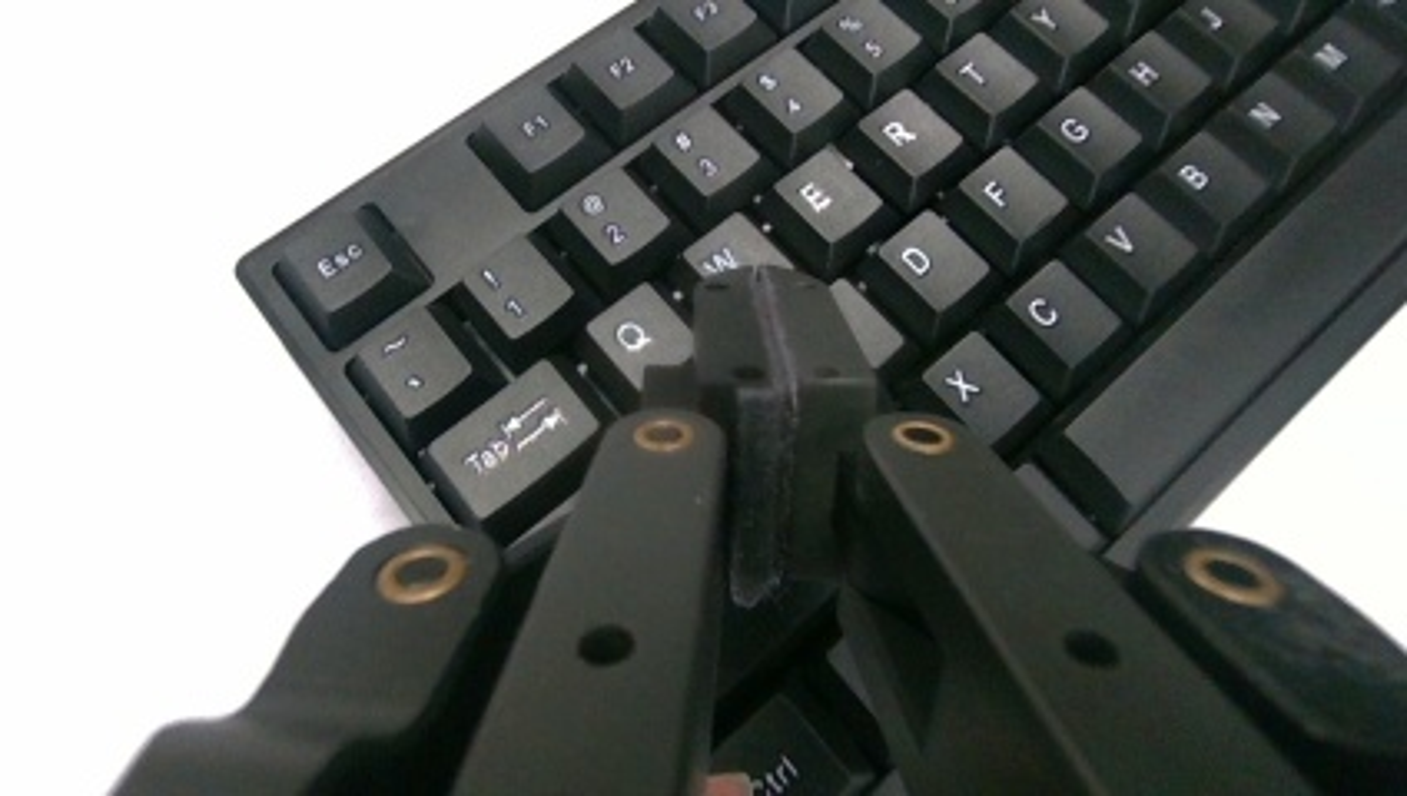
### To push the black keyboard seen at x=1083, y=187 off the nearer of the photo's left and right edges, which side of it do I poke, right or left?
left

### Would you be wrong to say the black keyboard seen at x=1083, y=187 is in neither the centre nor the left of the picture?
no

